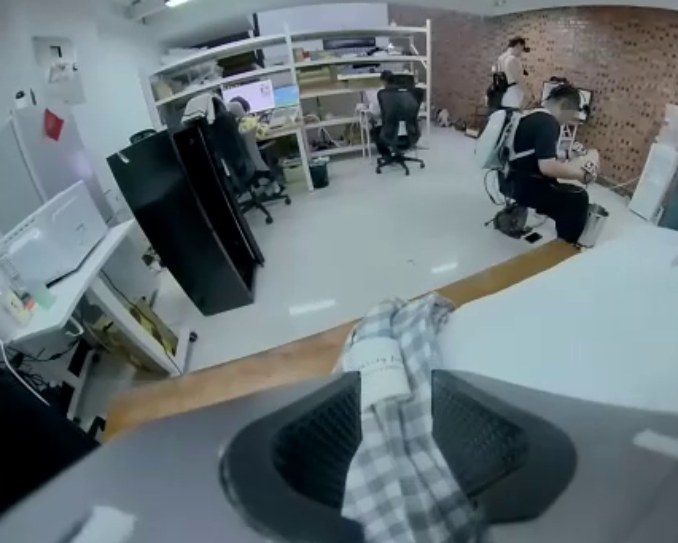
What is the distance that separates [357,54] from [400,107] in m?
1.37

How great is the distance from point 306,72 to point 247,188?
6.057ft

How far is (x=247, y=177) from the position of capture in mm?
1936

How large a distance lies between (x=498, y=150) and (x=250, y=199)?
86.30 inches

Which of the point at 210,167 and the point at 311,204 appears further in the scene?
the point at 311,204

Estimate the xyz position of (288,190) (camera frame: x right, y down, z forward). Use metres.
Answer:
(-0.588, -0.908, 2.682)

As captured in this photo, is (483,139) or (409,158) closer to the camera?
(483,139)

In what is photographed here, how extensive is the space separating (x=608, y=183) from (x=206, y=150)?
167.57 inches

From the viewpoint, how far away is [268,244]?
1.93 m

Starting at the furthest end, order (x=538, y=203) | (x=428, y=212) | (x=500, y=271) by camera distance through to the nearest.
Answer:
1. (x=428, y=212)
2. (x=538, y=203)
3. (x=500, y=271)

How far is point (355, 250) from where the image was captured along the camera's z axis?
167.8 centimetres

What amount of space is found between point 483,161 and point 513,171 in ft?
0.72

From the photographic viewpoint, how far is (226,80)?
2348 mm

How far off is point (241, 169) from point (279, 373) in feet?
6.45

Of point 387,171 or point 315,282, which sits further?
point 387,171

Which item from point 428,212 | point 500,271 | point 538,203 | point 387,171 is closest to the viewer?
point 500,271

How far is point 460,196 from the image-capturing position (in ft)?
6.61

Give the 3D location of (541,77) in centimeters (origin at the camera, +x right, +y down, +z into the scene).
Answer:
(308.3, -319.5, 226.0)

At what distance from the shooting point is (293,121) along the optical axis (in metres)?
2.23

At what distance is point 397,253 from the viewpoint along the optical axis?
1.57 meters

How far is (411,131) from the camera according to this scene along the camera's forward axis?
2.31 metres

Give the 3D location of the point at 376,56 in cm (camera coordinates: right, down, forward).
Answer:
(35.1, -290.2, 253.8)

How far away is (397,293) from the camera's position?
1323 mm
